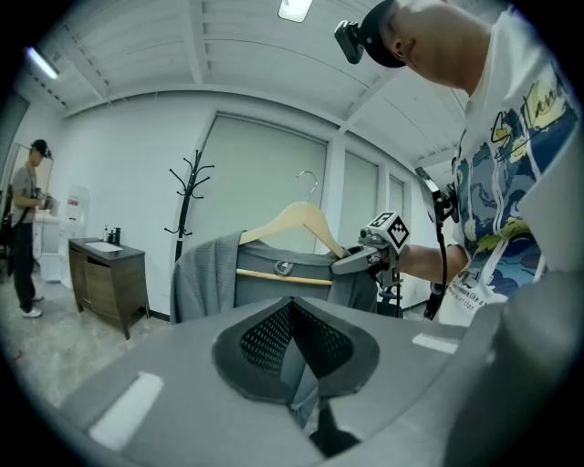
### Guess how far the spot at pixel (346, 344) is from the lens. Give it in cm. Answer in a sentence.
From the viewpoint of this photo, the spot at pixel (346, 344) is 4.9 cm away.

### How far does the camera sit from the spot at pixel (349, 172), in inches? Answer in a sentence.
Seen from the camera, the spot at pixel (349, 172) lies at a depth of 73.7 in.

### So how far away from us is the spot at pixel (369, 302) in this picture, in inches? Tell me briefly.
The spot at pixel (369, 302) sits 11.2 in from the camera.

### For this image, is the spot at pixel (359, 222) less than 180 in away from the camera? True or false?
true

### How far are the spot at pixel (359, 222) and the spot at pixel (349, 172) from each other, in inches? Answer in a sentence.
The distance separating the spot at pixel (359, 222) and the spot at pixel (349, 172) is roughly 29.4 in.

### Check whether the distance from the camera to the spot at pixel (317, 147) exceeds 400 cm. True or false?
false

